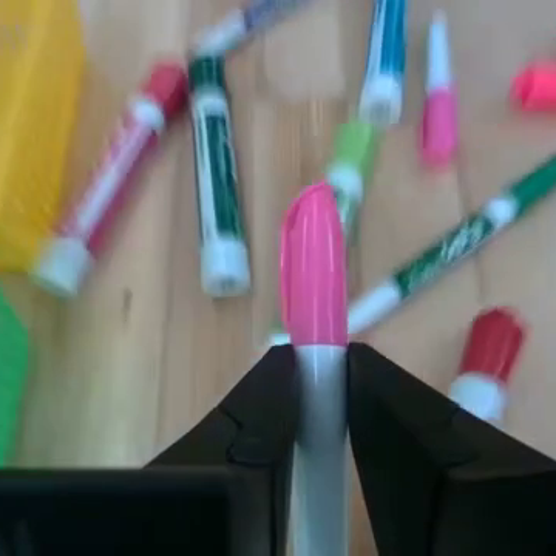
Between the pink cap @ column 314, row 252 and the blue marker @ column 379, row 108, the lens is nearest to the pink cap.
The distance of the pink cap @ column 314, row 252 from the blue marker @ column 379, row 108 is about 15 cm.
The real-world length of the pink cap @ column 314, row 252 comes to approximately 3 cm.
